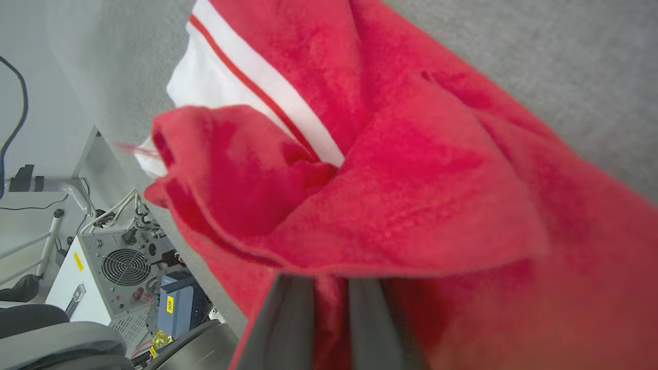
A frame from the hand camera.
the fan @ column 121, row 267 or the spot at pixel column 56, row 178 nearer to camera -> the fan @ column 121, row 267
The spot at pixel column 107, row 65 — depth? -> 199 mm
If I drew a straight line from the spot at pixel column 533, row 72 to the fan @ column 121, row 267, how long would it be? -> 958 mm
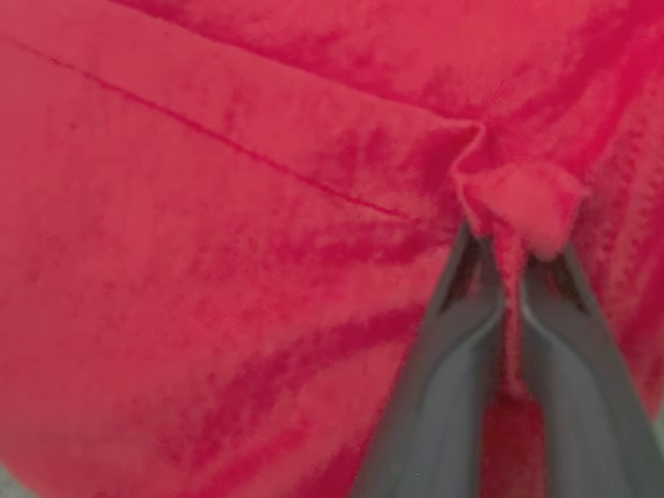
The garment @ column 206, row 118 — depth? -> 114 mm
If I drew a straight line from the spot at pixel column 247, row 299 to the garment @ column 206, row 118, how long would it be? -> 33 mm
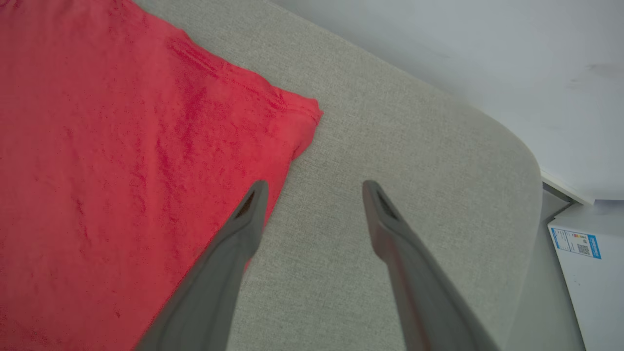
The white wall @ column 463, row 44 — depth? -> 369 mm
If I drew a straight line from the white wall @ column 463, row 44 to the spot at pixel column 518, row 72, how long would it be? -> 107 mm
